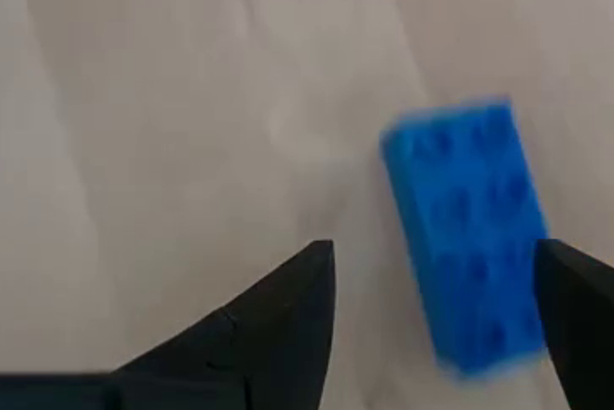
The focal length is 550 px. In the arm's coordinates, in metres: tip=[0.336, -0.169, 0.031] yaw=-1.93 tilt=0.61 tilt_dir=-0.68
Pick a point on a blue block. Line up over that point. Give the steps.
Blue block: at (467, 232)
Where the gripper would land: (391, 266)
Error right in the image: about 0.014 m
Error up in the image: about 0.007 m
Image right, in the arm's axes = (cos(yaw), sin(yaw)) = (cos(-1.93), sin(-1.93)) = (-0.352, -0.936)
Image up, in the arm's axes = (-sin(yaw), cos(yaw)) = (0.936, -0.352)
Move = error right * image right + error up * image up = 0.014 * (-0.352, -0.936) + 0.007 * (0.936, -0.352) = (0.002, -0.016) m
New position = tip + move = (0.336, -0.169) + (0.002, -0.016) = (0.338, -0.185) m
Distance to move = sqrt(0.002^2 + (-0.016)^2) = 0.016 m
Lined up to begin with (within 0.02 m)? 0.016 < 0.02, so yes
